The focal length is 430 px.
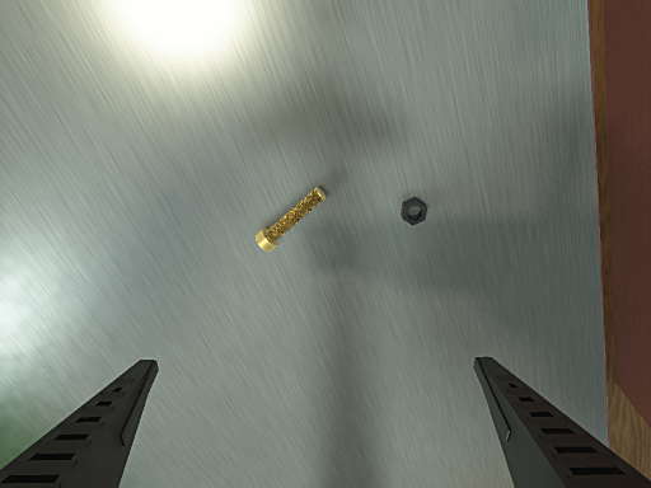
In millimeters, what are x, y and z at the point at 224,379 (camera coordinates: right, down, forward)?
(-72, 96, 308)

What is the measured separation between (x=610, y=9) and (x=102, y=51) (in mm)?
859

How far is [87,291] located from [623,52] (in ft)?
2.910

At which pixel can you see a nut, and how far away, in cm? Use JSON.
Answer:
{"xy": [418, 215], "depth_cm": 24.2}

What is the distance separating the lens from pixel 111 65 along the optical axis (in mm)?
208

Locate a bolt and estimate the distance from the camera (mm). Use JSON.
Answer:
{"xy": [289, 220], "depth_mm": 236}

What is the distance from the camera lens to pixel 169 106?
21.7 centimetres

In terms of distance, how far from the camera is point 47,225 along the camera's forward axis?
24.9 centimetres

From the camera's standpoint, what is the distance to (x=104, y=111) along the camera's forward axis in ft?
0.716

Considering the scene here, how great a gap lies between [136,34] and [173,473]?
0.331 metres

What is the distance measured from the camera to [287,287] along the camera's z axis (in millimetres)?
269

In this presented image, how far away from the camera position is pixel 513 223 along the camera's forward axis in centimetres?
24.7

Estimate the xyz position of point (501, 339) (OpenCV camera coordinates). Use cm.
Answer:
(11.8, 6.4, 28.9)

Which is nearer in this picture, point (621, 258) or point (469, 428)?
point (469, 428)

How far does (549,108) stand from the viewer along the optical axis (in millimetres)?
216

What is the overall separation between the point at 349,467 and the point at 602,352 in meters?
0.210

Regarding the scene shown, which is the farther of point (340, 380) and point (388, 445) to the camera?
point (388, 445)

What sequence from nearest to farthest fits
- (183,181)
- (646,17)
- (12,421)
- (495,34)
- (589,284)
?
(495,34)
(183,181)
(589,284)
(12,421)
(646,17)

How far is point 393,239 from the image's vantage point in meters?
0.253
